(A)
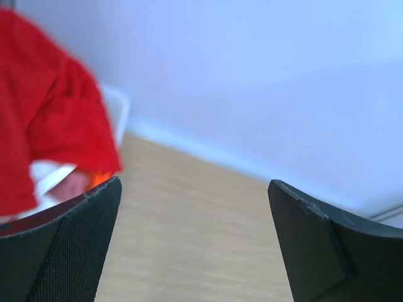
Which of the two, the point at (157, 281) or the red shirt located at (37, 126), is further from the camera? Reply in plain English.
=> The point at (157, 281) is farther.
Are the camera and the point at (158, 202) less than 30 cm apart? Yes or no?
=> no
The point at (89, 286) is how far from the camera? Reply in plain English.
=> Looks like 10.4 cm.
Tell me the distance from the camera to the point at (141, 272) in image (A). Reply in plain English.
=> It's 42.2 cm away.
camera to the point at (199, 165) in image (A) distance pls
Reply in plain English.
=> Maybe 62.9 cm.
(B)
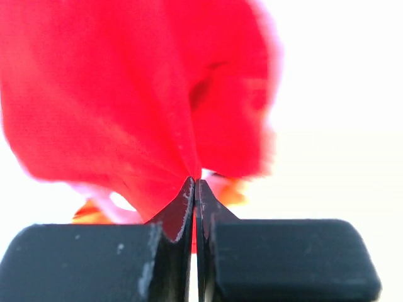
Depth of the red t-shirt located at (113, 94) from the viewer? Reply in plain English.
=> Roughly 22.7 cm from the viewpoint.
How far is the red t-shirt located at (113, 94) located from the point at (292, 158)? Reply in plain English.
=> About 29.5 cm apart.
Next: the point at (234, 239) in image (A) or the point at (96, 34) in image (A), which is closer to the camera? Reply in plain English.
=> The point at (96, 34) in image (A) is closer to the camera.
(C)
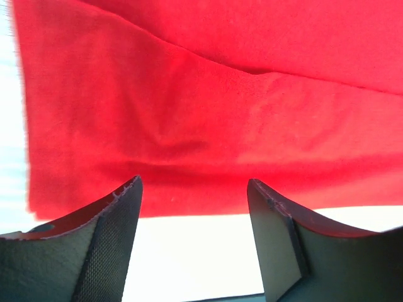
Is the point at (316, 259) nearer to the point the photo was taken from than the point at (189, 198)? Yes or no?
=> yes
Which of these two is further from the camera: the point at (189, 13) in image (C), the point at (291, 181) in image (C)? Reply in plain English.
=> Farther: the point at (291, 181) in image (C)
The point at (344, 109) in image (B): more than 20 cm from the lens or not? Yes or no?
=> yes
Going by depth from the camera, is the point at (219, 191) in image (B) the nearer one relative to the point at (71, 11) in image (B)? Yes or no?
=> no
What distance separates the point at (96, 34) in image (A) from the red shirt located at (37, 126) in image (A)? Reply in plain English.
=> That's roughly 25.4 cm.
